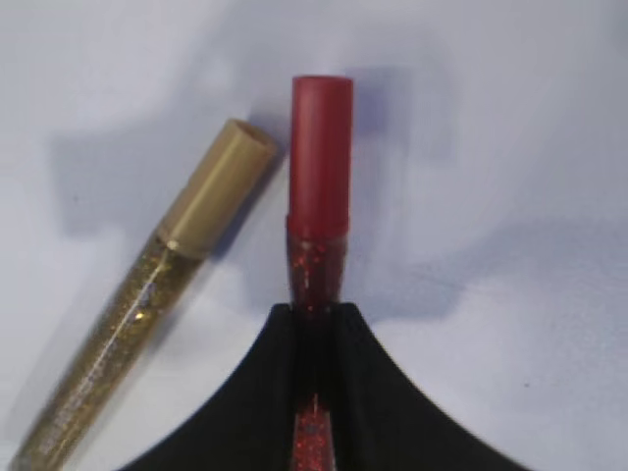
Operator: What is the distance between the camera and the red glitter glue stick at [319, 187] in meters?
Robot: 0.097 m
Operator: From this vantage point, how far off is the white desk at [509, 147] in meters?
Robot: 0.111 m
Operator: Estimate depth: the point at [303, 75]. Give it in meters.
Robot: 0.107 m
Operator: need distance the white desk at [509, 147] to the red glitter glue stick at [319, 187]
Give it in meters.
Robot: 0.047 m
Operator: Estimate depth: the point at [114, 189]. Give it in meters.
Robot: 0.121 m
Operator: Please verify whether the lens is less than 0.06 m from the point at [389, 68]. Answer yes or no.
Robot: no
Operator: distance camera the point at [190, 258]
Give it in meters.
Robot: 0.115 m
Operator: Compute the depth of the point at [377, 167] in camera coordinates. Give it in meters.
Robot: 0.114 m
